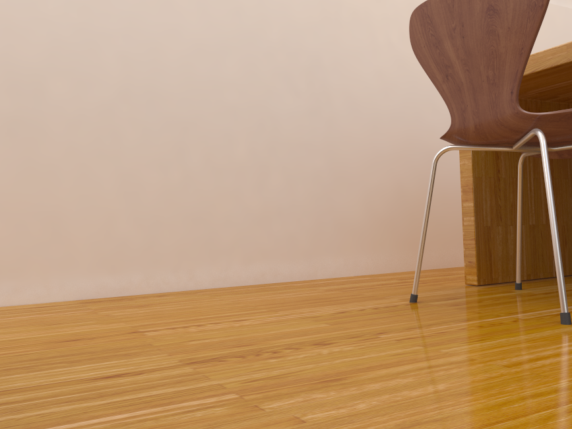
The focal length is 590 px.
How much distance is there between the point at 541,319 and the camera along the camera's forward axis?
107 cm

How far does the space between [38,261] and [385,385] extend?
128cm

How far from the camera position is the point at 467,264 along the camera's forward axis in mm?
1688

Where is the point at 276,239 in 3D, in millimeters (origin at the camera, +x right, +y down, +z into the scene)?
(-34, 85, 2014)

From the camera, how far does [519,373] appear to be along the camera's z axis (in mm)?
700

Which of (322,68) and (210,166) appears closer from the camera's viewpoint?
(210,166)

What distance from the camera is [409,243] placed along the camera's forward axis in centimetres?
229

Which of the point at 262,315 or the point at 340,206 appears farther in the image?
the point at 340,206

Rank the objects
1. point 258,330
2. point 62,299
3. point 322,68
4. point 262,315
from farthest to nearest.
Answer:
point 322,68 → point 62,299 → point 262,315 → point 258,330

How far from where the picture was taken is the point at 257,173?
199cm

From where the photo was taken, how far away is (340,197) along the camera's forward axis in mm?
2142

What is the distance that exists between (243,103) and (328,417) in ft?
5.02

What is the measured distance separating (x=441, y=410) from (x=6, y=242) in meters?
1.40

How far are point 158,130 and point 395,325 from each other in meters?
1.07

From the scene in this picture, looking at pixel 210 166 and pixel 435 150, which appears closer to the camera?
pixel 210 166

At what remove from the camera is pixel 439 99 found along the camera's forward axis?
2.39m

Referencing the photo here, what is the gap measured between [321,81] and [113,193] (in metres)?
0.85

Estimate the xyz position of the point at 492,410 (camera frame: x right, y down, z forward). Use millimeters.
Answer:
(203, 192, 570)

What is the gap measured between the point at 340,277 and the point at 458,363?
136 centimetres

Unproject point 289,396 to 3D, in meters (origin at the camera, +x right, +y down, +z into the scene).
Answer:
(0.00, 0.20, 0.65)

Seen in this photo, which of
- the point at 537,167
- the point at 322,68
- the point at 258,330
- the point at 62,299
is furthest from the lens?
the point at 322,68

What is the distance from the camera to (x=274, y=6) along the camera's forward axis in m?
2.04

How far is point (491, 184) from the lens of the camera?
66.9 inches
